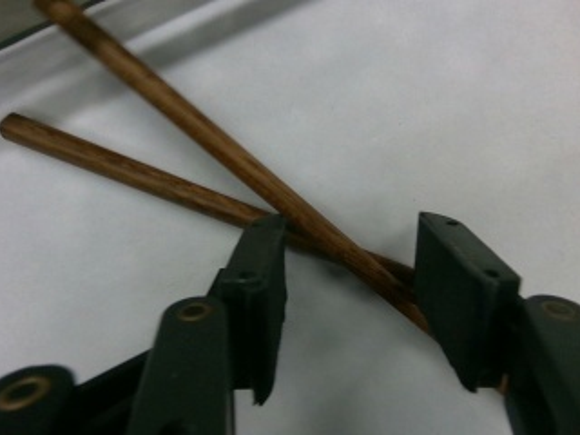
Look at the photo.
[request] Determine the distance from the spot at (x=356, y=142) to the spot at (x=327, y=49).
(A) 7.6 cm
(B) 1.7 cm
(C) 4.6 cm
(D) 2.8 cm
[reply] D
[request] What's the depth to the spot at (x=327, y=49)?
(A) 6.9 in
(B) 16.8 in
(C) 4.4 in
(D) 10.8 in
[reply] C
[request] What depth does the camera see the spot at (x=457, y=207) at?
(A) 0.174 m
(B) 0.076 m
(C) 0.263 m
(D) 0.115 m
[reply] D
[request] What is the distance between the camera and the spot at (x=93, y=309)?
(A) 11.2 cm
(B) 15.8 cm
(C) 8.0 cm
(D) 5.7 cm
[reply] A
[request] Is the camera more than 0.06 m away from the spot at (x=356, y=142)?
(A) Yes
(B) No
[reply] A
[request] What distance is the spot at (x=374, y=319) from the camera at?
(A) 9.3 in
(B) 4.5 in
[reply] B
